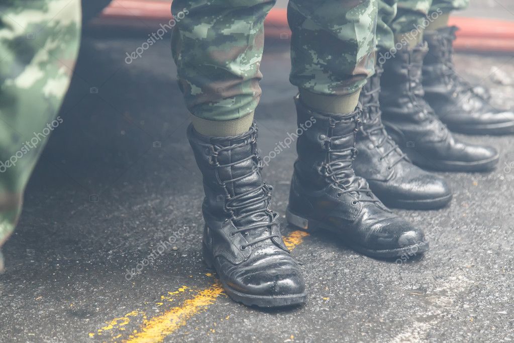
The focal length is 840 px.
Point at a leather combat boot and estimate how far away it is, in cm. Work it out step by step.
Location: (243, 223)
Opposite edges: (192, 126), (271, 306)
Apparent span = sqrt((271 - 192)^2 + (306 - 126)^2) = 197 px
Actual span: about 30.9 cm
Distance from the camera = focal length * actual span / apparent span = 840 * 30.9 / 197 = 131.8 cm
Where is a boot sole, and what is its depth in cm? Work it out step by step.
Location: (349, 244)
Opposite edges: (286, 218), (426, 250)
Apparent span = sqrt((426 - 286)^2 + (250 - 218)^2) = 144 px
Actual span: about 24.6 cm
Distance from the camera = focal length * actual span / apparent span = 840 * 24.6 / 144 = 143.5 cm
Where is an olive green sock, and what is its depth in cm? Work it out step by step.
Location: (222, 126)
Opposite edges: (194, 127), (251, 124)
Apparent span = sqrt((251 - 194)^2 + (127 - 124)^2) = 57 px
Actual span: about 8.9 cm
Distance from the camera = focal length * actual span / apparent span = 840 * 8.9 / 57 = 131.2 cm
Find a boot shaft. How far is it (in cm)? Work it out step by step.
Location: (230, 173)
Opposite edges: (191, 124), (250, 221)
Apparent span = sqrt((250 - 191)^2 + (221 - 124)^2) = 114 px
Actual span: about 17.7 cm
Distance from the camera = focal length * actual span / apparent span = 840 * 17.7 / 114 = 130.4 cm
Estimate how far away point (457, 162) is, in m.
1.80
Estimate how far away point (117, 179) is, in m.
1.72
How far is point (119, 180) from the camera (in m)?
1.72
